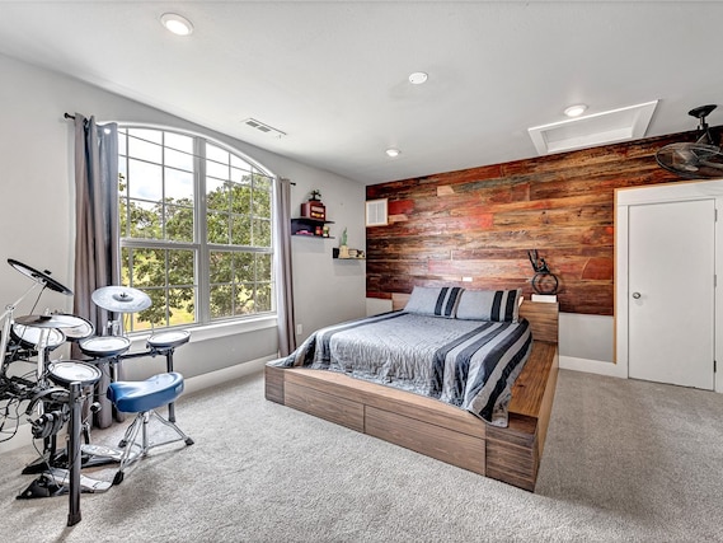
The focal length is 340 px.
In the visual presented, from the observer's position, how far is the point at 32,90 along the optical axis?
219 centimetres

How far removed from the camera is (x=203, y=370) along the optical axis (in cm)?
317

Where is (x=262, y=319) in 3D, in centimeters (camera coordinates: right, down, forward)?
(-109, 53, 368)

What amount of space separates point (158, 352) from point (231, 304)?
124 centimetres

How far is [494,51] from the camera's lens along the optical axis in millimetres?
2029

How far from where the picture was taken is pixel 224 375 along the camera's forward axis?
3.33m

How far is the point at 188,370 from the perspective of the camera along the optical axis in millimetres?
3054

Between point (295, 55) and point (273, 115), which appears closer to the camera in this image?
point (295, 55)

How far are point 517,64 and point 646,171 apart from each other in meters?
2.27

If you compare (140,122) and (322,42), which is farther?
(140,122)

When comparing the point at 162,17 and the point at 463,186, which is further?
the point at 463,186

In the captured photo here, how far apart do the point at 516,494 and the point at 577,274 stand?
2784 mm

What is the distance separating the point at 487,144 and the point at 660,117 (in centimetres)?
139

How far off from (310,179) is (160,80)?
2106 mm

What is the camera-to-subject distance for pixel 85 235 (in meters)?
2.33

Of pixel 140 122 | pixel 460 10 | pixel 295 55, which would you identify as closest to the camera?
pixel 460 10

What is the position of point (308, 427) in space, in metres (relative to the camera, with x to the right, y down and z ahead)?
(-0.39, 1.13, 2.43)

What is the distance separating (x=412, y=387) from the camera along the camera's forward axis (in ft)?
7.67

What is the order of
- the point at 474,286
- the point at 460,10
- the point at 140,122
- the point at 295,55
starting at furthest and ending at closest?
the point at 474,286, the point at 140,122, the point at 295,55, the point at 460,10

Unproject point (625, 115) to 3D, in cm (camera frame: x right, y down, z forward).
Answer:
(235, -139, 302)

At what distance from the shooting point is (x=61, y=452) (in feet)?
6.50

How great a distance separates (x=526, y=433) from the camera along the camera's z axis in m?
1.78

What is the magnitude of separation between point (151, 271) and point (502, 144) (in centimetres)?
361
